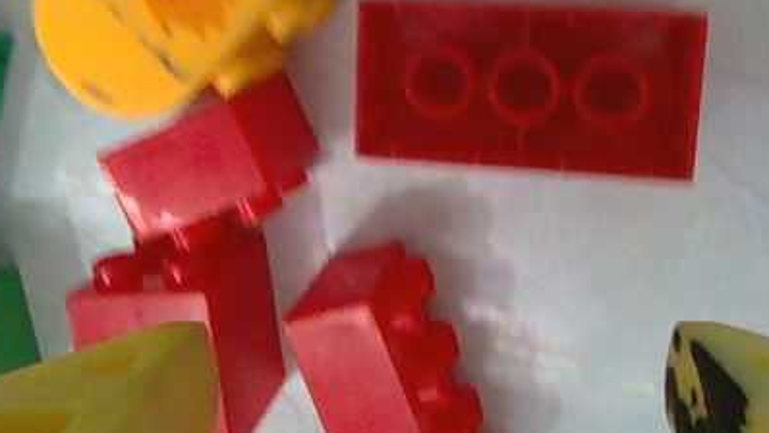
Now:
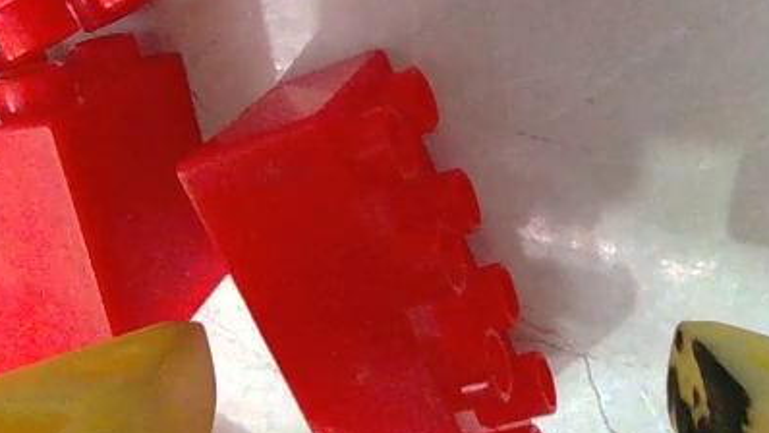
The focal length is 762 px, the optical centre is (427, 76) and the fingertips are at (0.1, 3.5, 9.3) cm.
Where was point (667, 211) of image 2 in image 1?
[579, 354]
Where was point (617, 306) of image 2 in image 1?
[548, 417]
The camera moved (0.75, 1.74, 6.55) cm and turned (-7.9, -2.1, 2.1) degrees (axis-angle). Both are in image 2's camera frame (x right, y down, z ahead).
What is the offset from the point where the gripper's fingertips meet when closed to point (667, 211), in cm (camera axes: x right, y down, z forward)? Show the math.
Match in image 1: (579, 354)
Lens distortion: small
Without the rotation = (579, 354) rotated by (7.9, 2.1, -2.1) degrees = (610, 236)
Parallax in x = 610 - 667 = -57 px
Pixels from centre = 610 - 427 = 183 px
Depth = (focal length × move right - pixels from centre × move ahead) / parallax = (762 × 0.75 - 183 × 6.55) / (-57) = (571.5 - 1198.65) / (-57) = -627.15 / (-57) = 11.0 cm
Right of the camera = (x - centre x) × depth / focal length = (667 - 427) × 11.0 / 762 = 3.5 cm
Down from the camera = (y - centre y) × depth / focal length = (211 - 76) × 11.0 / 762 = 1.9 cm
From the fingertips = (right, down, depth) - fingertips = (3.5, 1.9, 11.0) - (0.1, 3.5, 9.3) = (3.4, -1.6, 1.7) cm
If I closed now, would that point be between the fingertips? no
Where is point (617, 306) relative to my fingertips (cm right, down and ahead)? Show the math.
Match in image 1: (548, 417)
Lens distortion: small
Without the rotation = (548, 417) rotated by (7.9, 2.1, -2.1) degrees = (580, 294)
Parallax in x = 580 - 617 = -37 px
Pixels from centre = 580 - 427 = 153 px
Depth = (focal length × move right - pixels from centre × move ahead) / parallax = (762 × 0.75 - 153 × 6.55) / (-37) = (571.5 - 1002.15) / (-37) = -430.65 / (-37) = 11.6 cm
Right of the camera = (x - centre x) × depth / focal length = (617 - 427) × 11.6 / 762 = 2.9 cm
Down from the camera = (y - centre y) × depth / focal length = (306 - 76) × 11.6 / 762 = 3.5 cm
From the fingertips = (right, down, depth) - fingertips = (2.9, 3.5, 11.6) - (0.1, 3.5, 9.3) = (2.8, 0.0, 2.3) cm
If I closed now, would that point be between the fingertips? no
